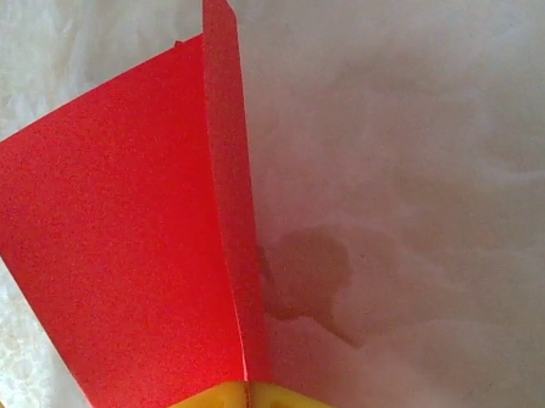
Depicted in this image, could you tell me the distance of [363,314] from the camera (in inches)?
4.46

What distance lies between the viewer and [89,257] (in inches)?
4.40

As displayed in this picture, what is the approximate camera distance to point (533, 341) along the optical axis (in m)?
0.086

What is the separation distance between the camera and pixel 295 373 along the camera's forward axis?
0.132 m

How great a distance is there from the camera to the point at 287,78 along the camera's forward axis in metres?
0.128

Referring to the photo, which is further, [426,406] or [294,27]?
[294,27]

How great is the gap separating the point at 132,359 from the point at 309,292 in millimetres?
48

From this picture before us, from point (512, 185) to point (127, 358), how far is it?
0.305ft

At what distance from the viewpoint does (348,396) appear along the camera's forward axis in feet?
0.388

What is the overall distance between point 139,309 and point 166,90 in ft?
0.170

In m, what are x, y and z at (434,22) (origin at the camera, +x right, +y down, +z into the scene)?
(0.032, -0.035, 0.097)

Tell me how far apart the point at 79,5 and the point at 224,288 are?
18.4 cm

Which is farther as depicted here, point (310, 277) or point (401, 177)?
point (310, 277)

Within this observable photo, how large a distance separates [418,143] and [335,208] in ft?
0.086

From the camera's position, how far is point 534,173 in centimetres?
8.5

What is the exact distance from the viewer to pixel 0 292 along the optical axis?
40.8cm

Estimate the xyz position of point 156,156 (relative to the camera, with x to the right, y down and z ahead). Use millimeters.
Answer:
(-26, -11, 108)

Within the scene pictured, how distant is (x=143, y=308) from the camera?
0.371 feet

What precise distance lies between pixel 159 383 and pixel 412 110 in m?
0.087

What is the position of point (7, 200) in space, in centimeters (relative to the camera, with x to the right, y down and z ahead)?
(-6.3, -0.1, 11.1)

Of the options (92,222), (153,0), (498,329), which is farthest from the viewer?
(153,0)

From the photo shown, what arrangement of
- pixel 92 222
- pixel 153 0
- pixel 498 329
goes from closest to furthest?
pixel 498 329 → pixel 92 222 → pixel 153 0
